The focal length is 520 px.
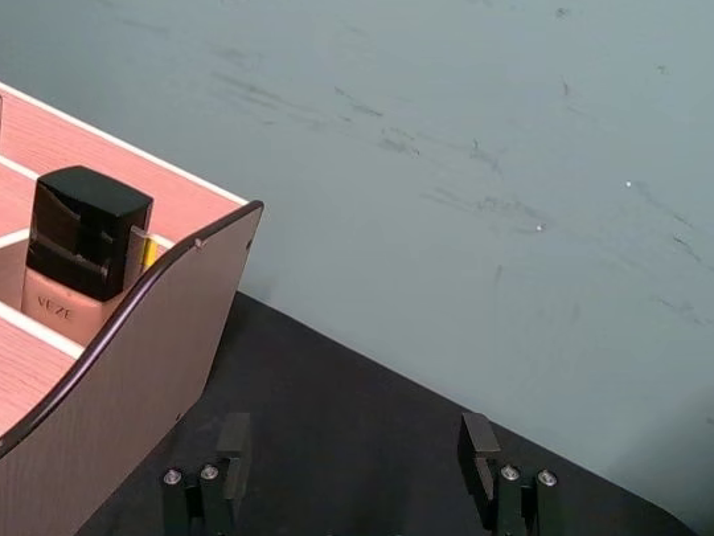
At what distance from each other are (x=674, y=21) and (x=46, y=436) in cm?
38.6

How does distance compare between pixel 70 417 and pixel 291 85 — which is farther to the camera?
pixel 291 85

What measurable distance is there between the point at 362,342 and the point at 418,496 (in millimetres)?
151

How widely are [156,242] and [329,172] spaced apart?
7.99 inches

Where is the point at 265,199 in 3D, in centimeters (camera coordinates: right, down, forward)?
(-7.6, -5.7, 42.7)

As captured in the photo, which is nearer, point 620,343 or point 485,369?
point 620,343

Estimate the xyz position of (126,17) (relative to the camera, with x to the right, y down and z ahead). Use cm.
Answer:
(-18.5, -20.0, 40.4)

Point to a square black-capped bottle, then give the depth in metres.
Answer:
(76, 258), 0.198 metres

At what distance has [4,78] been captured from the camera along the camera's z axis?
17.81 inches

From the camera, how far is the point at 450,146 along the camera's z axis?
376mm

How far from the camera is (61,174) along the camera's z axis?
19.6cm

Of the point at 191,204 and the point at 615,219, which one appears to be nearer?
the point at 191,204

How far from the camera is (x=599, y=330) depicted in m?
0.395

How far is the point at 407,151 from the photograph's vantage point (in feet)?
1.261

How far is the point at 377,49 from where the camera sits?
1.198 feet

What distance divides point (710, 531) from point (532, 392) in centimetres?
18.2

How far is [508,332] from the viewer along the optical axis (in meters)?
0.413

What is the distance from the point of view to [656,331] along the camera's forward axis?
15.15 inches
